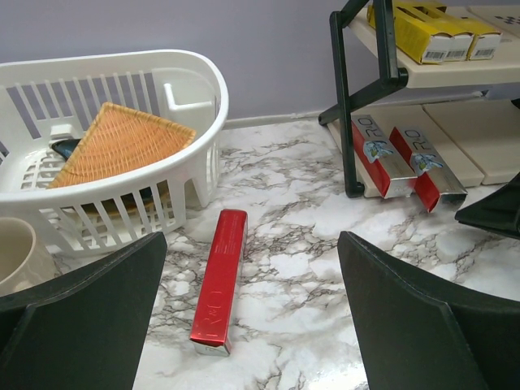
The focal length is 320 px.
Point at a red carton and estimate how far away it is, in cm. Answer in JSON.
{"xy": [212, 320], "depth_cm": 36.0}
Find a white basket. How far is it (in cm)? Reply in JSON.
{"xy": [51, 99], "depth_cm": 55.5}
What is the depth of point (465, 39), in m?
0.393
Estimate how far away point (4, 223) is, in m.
0.331
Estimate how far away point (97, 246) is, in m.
0.437
